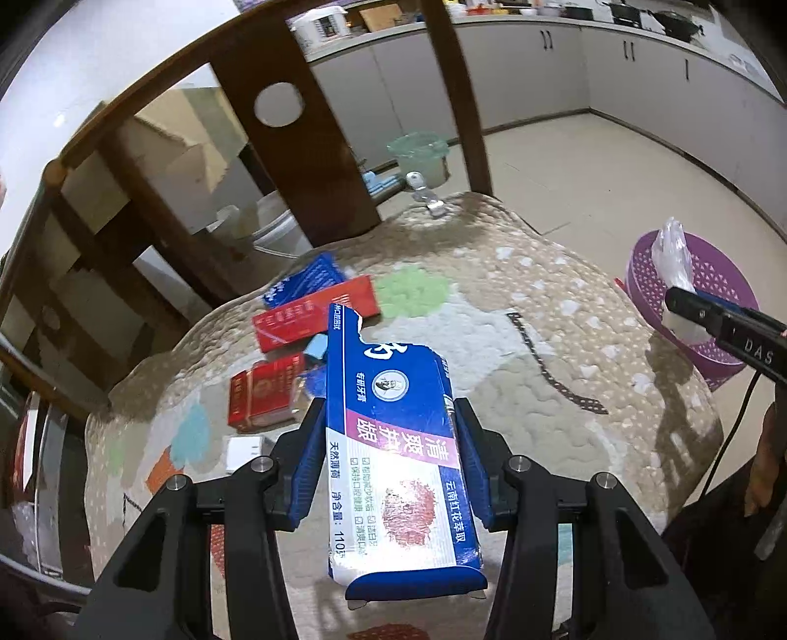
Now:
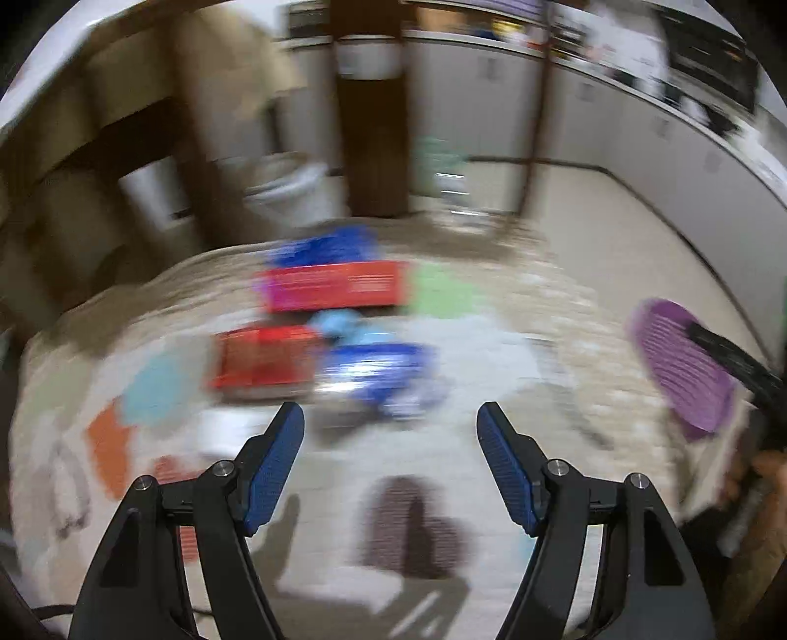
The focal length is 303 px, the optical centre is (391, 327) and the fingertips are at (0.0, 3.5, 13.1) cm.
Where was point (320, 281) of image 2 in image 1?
[305, 312]
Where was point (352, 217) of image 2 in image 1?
[324, 245]
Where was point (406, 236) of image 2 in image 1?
[378, 247]
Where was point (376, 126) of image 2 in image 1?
[301, 163]
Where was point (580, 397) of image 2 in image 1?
[565, 362]
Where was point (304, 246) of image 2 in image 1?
[289, 283]
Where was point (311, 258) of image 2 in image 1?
[298, 292]
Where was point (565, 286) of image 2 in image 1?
[539, 249]
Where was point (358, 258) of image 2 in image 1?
[339, 280]
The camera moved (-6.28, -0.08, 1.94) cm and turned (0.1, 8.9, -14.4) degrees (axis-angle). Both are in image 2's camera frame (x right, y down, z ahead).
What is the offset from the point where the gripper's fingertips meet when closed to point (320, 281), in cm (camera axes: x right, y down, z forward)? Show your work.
In image 1: (305, 312)
Lens distortion: small
Without the rotation = (305, 312) rotated by (-0.1, -8.9, 14.4) degrees = (259, 283)
Parallax in x = 259 - 320 = -61 px
Pixels from centre = 259 - 391 = -132 px
Depth = (focal length * move right - pixels from centre * move ahead) / parallax = (303 * (-6.28) - (-132) * 1.94) / (-61) = (-1902.84 - (-256.08)) / (-61) = -1646.76 / (-61) = 27.0 cm
Right of the camera: about -6.4 cm
Down from the camera: about -4.2 cm
From the fingertips = (right, down, depth) - fingertips = (-6.4, -4.2, 27.0) - (0.0, 3.5, 13.1) = (-6.4, -7.7, 13.9) cm
Between the fingers? no
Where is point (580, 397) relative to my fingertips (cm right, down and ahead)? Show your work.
In image 1: (565, 362)
Lens distortion: too large to triangulate
Estimated depth: about 21.6 cm
Right of the camera: about 16.0 cm
Down from the camera: about 5.9 cm
From the fingertips = (right, down, depth) - fingertips = (16.0, 5.9, 21.6) - (0.0, 3.5, 13.1) = (16.0, 2.4, 8.5) cm
Between the fingers? no
